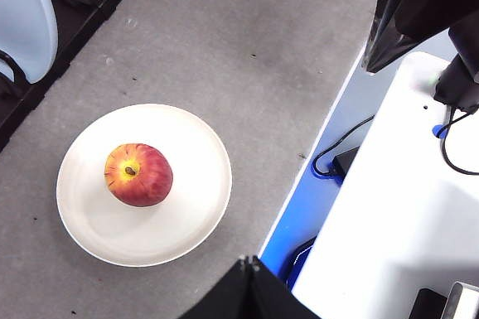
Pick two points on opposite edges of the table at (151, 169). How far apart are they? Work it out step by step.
Actual span: about 34.7 cm
Edges: (51, 88), (254, 252)
Span in the image = sqrt((254 - 51)^2 + (252 - 88)^2) = 261 px
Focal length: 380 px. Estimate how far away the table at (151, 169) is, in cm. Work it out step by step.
Depth = focal length * actual span / span in the image = 380 * 34.7 / 261 = 50.5 cm
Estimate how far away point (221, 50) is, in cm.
52.3
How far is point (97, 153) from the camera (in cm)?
46.7
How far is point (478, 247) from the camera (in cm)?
43.5
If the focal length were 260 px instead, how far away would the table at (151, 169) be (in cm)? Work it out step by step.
Depth = focal length * actual span / span in the image = 260 * 34.7 / 261 = 34.6 cm
